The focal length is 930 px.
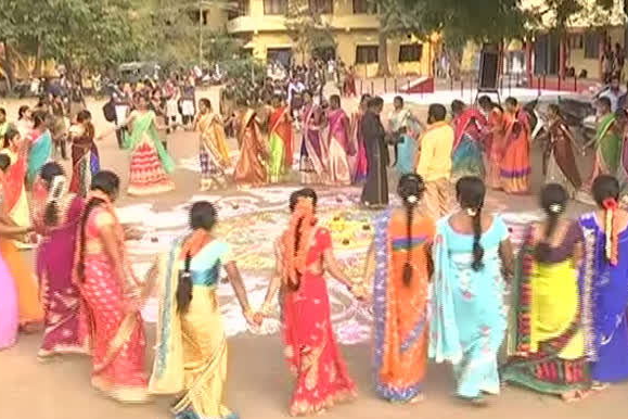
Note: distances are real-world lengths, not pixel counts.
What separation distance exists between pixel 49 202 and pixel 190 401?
6.67 ft

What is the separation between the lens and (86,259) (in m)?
5.80

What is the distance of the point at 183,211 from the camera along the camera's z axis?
1199 cm

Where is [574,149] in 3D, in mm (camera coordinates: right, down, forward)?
(3403, -787, 12123)

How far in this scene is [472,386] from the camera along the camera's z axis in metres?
5.43

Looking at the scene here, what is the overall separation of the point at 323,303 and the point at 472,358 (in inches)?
37.1

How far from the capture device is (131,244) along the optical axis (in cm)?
1009

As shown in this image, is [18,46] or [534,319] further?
[18,46]

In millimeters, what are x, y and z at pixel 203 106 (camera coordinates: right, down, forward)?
(-1582, -1466, 13367)

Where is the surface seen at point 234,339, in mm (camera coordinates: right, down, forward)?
(-587, 962, 6936)

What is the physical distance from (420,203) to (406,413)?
48.3 inches

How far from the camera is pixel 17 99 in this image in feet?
121

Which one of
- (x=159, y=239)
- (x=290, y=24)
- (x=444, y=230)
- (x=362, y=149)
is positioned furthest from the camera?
(x=290, y=24)

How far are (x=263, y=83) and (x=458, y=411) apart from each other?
2301 cm

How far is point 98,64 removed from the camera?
3566cm

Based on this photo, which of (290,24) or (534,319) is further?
(290,24)

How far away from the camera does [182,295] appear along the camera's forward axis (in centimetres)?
505

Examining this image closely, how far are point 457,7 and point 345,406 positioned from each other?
8150mm

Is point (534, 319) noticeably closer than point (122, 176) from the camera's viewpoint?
Yes

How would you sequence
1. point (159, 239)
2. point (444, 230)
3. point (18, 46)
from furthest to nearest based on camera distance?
point (18, 46) → point (159, 239) → point (444, 230)

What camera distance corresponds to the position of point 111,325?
580cm

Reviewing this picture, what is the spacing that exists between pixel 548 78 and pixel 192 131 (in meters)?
13.9

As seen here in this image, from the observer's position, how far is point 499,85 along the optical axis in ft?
88.6
